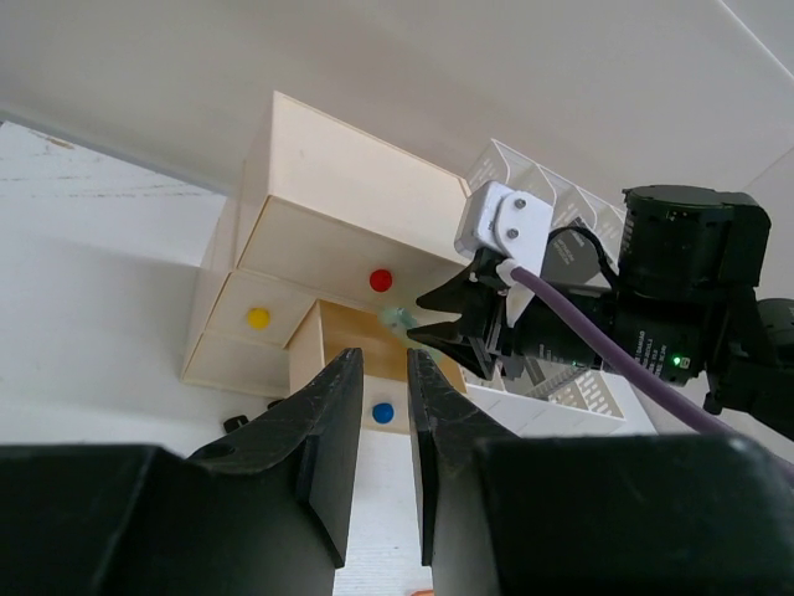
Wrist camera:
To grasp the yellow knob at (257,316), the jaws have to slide left.
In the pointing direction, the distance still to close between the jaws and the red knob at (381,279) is 7 in.
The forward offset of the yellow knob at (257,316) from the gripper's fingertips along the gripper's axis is 7 in.
